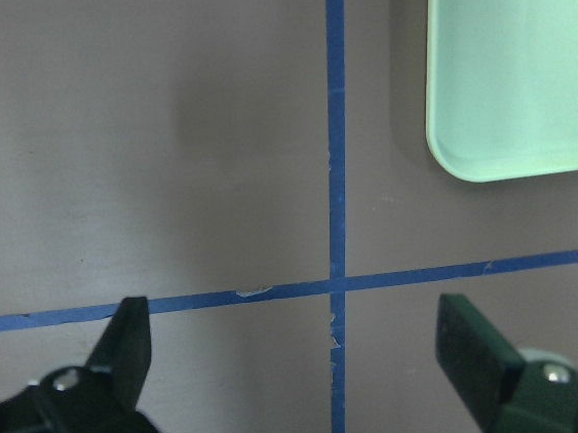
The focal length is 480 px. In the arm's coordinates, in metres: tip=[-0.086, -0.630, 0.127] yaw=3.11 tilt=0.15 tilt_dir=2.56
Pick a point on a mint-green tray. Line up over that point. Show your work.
Mint-green tray: pixel (503, 2)
Where the gripper would land: (254, 198)
Error right in the picture ≈ 0.138 m
Error up in the picture ≈ 0.104 m
Picture right, in the arm's axes = (cos(yaw), sin(yaw)) = (cos(3.11), sin(3.11)) = (-1.000, 0.032)
Picture up, in the arm's axes = (-sin(yaw), cos(yaw)) = (-0.032, -1.000)
Move = error right × picture right + error up × picture up = 0.138 × (-1.000, 0.032) + 0.104 × (-0.032, -1.000) = (-0.141, -0.100) m
Target = tip + move = (-0.086, -0.630) + (-0.141, -0.100) = (-0.227, -0.730) m
Length of the move = √((-0.141)² + (-0.100)²) = 0.173 m
Lined up to begin with (within 0.02 m)? 0.173 ≥ 0.02, so no
